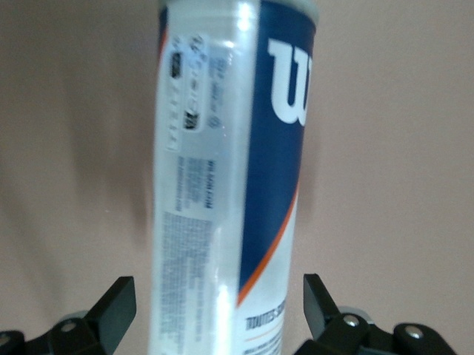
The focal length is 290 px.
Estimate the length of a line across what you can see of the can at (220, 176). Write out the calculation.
True span ~ 6.4 cm
Edge pixels: (154, 174), (297, 180)
Apparent span = sqrt((297 - 154)**2 + (180 - 174)**2) = 143 px
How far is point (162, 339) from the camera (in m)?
0.130
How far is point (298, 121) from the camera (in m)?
0.124
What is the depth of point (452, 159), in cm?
20.1
